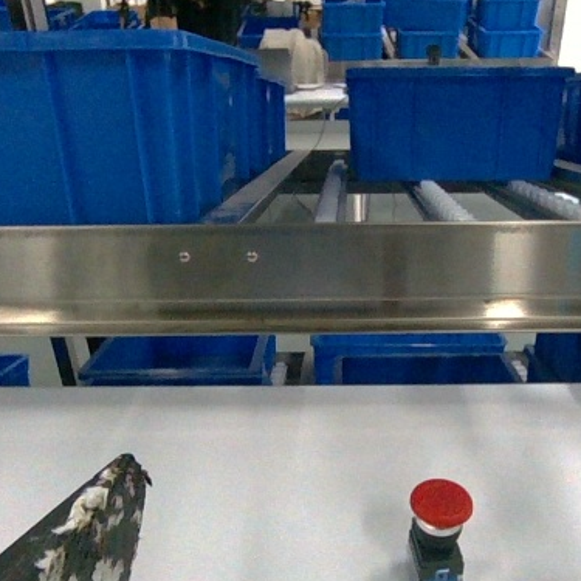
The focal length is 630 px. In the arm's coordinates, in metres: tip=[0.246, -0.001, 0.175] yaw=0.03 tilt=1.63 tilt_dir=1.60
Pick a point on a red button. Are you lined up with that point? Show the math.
Red button: pixel (440, 502)
Going straight down, the gripper lands: below the image
Error right in the image ≈ 0.046 m
Error up in the image ≈ 0.212 m
Image right, in the arm's axes = (cos(yaw), sin(yaw)) = (cos(0.03), sin(0.03)) = (1.000, 0.030)
Image up, in the arm's axes = (-sin(yaw), cos(yaw)) = (-0.030, 1.000)
Move = error right · image right + error up · image up = 0.046 · (1.000, 0.030) + 0.212 · (-0.030, 1.000) = (0.040, 0.213) m
Goal = tip + move = (0.246, -0.001) + (0.040, 0.213) = (0.286, 0.212) m
Distance to move = √(0.040² + 0.213²) = 0.217 m
Lined up (within 0.02 m)? 0.217 ≥ 0.02, so no
